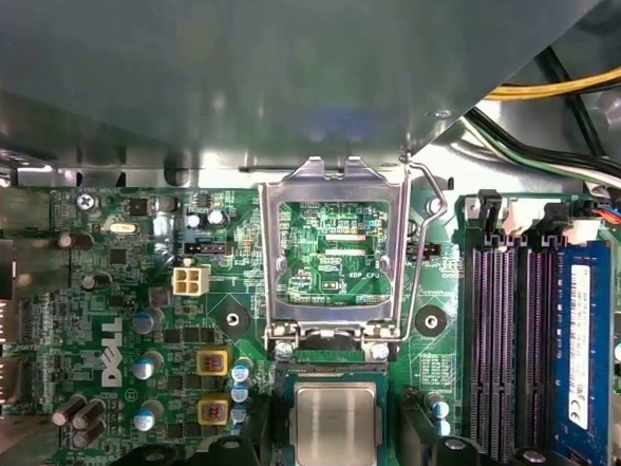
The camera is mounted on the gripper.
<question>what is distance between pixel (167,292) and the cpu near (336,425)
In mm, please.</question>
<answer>80 mm</answer>
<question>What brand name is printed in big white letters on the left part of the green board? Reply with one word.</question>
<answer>Dell</answer>
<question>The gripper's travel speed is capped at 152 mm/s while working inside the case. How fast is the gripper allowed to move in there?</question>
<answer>The gripper may move at up to 152 mm/s.</answer>
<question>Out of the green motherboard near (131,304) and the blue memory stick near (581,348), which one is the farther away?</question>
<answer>The green motherboard</answer>
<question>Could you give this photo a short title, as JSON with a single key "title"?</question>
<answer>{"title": "Inside an Open Computer Case"}</answer>
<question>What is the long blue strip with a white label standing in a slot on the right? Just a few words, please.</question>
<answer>A memory stick (RAM module)</answer>
